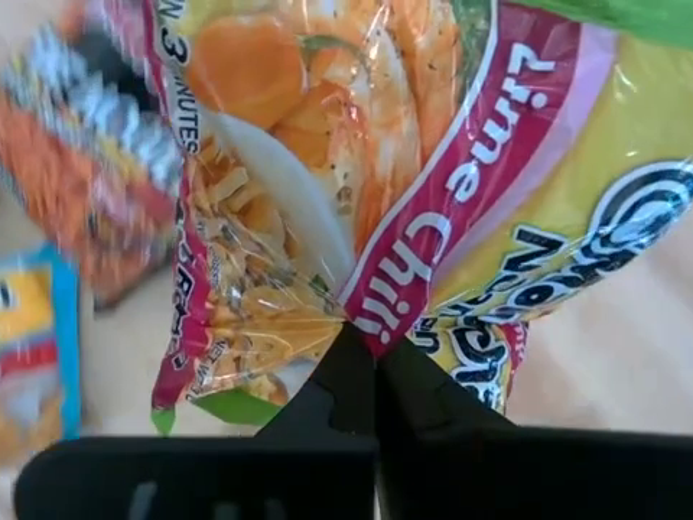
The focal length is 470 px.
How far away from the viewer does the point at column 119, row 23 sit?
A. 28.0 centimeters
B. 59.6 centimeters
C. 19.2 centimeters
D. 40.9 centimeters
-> C
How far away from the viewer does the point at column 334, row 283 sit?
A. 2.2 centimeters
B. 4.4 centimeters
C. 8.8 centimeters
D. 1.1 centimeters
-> C
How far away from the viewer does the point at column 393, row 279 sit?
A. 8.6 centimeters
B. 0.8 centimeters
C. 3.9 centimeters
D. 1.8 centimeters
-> A
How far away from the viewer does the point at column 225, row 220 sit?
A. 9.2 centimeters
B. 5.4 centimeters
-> A
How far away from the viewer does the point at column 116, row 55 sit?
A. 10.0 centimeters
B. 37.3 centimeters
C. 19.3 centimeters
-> C
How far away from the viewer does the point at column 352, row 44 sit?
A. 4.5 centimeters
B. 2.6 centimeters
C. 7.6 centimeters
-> C
